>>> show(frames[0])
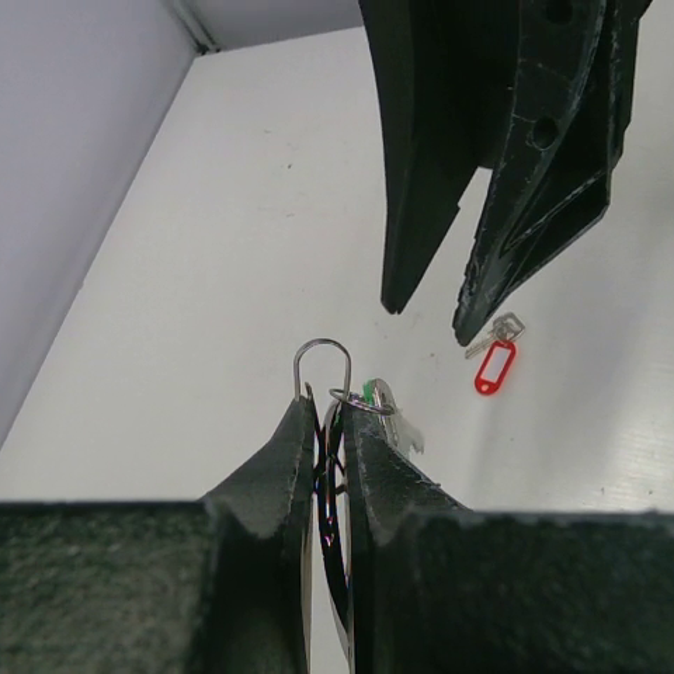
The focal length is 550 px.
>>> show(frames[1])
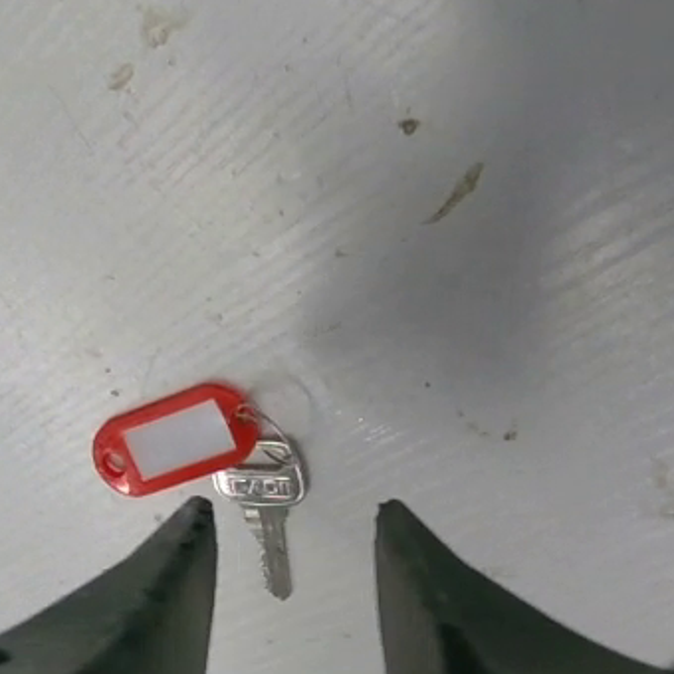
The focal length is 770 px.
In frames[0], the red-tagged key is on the right.
